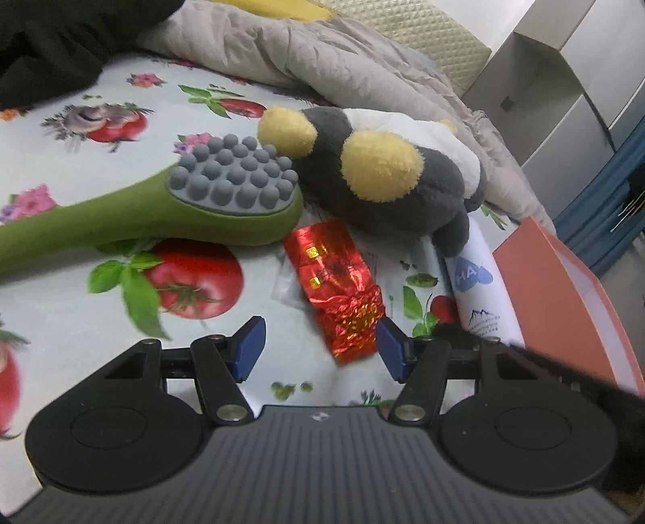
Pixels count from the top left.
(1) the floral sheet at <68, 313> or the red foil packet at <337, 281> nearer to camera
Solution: the floral sheet
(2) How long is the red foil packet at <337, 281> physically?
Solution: 10.4cm
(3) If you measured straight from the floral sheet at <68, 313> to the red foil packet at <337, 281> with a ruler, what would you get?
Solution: 18.1cm
